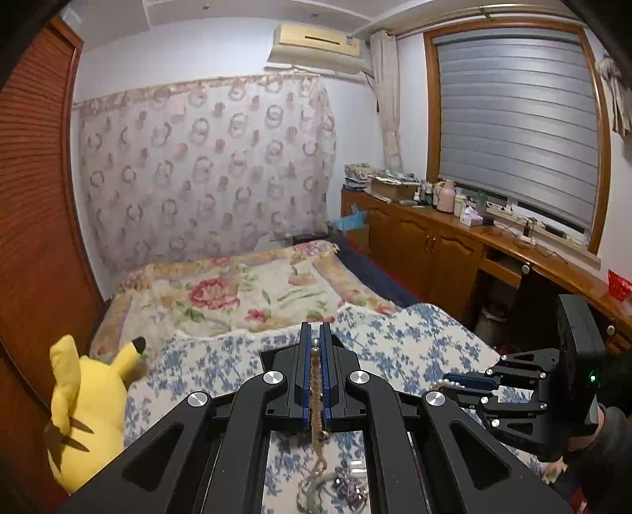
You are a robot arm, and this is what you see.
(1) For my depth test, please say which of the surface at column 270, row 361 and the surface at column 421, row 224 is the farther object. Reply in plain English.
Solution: My answer is the surface at column 421, row 224.
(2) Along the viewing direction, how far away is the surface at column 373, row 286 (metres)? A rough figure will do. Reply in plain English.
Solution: Looks like 1.1 meters.
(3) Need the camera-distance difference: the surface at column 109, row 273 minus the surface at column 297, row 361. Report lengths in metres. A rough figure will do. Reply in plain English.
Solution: Roughly 1.5 meters.
